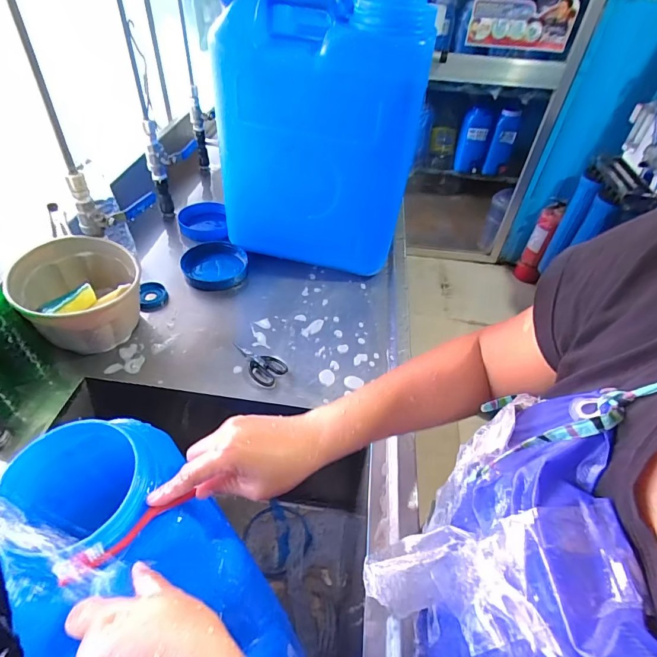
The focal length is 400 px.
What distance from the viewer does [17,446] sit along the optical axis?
21.31 inches

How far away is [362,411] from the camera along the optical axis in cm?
37.4

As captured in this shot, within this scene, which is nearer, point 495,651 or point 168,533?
point 495,651

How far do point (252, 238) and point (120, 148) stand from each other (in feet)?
1.02

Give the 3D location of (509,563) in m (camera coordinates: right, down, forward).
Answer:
(0.092, 0.119, 0.202)

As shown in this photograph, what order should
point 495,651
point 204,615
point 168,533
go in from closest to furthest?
point 495,651 < point 204,615 < point 168,533

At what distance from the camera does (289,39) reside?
573 mm

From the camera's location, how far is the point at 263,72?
22.46 inches

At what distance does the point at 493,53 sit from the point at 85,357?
1991 millimetres

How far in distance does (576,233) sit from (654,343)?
6.211ft

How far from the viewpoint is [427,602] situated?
9.22 inches

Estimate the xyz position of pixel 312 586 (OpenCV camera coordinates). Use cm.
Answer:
(-3.0, 46.8, 72.0)

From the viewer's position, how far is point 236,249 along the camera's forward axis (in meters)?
0.79

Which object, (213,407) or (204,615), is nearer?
(204,615)

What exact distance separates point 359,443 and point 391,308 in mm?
399

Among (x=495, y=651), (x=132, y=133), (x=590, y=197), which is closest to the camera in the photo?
(x=495, y=651)

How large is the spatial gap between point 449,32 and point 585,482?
2667mm

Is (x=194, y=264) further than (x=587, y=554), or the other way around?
(x=194, y=264)

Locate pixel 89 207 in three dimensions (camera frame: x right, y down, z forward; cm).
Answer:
(-36.3, -18.4, 60.2)

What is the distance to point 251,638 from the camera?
0.31 meters

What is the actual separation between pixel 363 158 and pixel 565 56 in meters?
1.68

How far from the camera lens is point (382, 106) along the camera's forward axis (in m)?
0.59

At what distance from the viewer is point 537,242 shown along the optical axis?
214.7 centimetres
